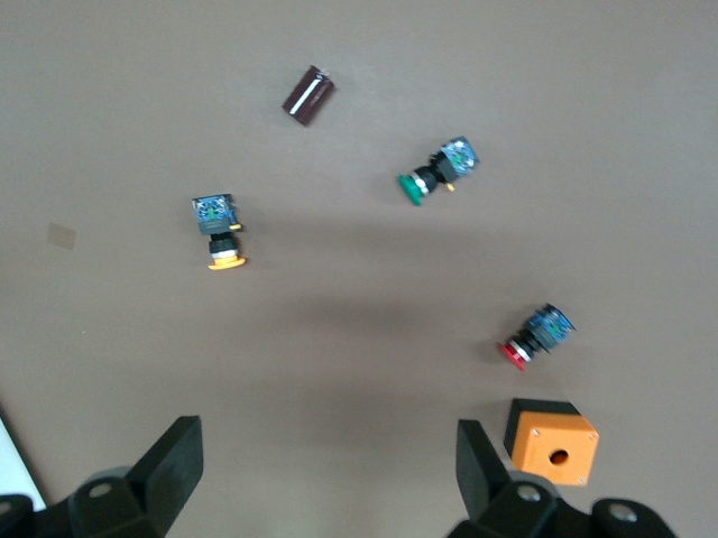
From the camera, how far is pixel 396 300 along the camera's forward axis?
504 mm

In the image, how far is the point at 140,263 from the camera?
493 millimetres

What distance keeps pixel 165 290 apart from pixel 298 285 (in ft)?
0.511

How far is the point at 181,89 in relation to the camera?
446 millimetres

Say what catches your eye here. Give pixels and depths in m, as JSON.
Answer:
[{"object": "orange box", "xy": [551, 442], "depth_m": 0.481}]

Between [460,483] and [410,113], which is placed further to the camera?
[410,113]

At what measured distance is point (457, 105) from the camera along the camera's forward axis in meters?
0.450

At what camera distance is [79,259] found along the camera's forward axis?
49.2 centimetres

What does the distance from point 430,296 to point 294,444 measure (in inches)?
10.17

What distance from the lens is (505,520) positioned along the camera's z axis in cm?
9.6

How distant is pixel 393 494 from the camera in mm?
573

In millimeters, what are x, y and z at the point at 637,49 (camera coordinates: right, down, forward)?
(280, -224, 436)

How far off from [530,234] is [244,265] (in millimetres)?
324

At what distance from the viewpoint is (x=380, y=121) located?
454 mm

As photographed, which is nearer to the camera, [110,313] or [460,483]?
[460,483]

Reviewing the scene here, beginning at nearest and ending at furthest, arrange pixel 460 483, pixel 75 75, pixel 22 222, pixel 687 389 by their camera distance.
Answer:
pixel 460 483, pixel 75 75, pixel 22 222, pixel 687 389

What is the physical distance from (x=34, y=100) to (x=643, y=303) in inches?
27.87

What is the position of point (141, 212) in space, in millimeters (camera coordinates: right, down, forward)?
(-244, -65, 479)
